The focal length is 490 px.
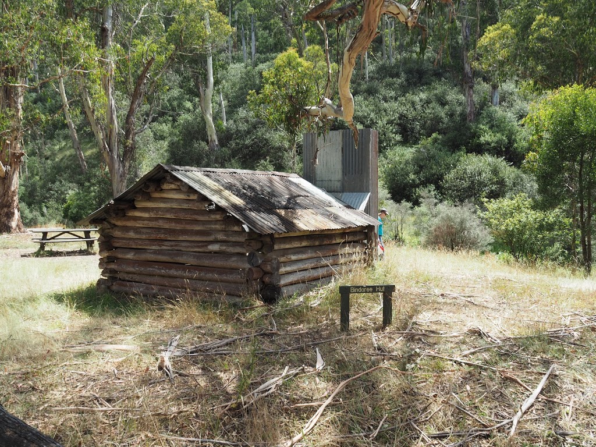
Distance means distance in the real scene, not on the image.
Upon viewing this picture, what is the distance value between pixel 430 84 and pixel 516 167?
12326 mm

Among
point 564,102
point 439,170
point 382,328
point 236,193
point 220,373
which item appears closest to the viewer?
point 220,373

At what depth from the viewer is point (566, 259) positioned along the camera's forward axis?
15.1 m

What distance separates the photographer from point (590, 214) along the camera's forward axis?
13930 mm

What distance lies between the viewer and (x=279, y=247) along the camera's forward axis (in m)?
8.71

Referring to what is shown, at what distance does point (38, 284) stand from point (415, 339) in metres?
8.58

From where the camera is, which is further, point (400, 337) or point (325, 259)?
point (325, 259)

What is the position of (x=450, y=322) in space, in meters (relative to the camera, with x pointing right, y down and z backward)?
(2.27, 1.48, -7.30)

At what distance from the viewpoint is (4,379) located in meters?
5.68

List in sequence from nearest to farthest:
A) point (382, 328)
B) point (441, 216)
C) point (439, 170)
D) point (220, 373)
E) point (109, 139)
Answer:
1. point (220, 373)
2. point (382, 328)
3. point (441, 216)
4. point (109, 139)
5. point (439, 170)

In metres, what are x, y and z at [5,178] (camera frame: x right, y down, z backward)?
(-12.93, -1.99, -21.61)

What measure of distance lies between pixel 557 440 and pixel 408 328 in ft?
8.27

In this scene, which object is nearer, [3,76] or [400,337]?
[400,337]

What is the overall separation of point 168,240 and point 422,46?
5970mm

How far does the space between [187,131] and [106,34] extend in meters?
13.2

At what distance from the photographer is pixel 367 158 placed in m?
13.1

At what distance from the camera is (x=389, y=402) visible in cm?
518

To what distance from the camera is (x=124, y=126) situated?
24781mm

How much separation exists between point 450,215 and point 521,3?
1209 cm

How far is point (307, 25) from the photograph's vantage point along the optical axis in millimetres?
13078

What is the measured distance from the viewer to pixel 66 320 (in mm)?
8109

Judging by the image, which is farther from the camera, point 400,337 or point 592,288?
point 592,288

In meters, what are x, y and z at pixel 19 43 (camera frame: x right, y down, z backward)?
(-9.77, -6.32, -17.14)
